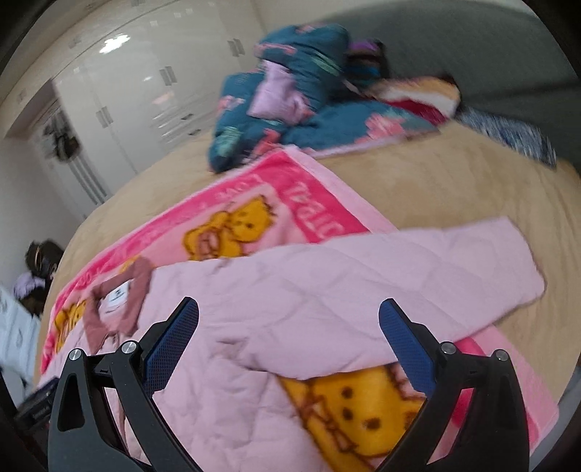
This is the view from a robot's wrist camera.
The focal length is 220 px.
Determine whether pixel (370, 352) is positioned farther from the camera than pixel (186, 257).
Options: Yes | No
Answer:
No
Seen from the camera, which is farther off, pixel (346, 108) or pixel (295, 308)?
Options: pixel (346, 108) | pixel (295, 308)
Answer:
pixel (346, 108)
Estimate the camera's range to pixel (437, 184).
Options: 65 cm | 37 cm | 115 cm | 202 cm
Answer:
37 cm
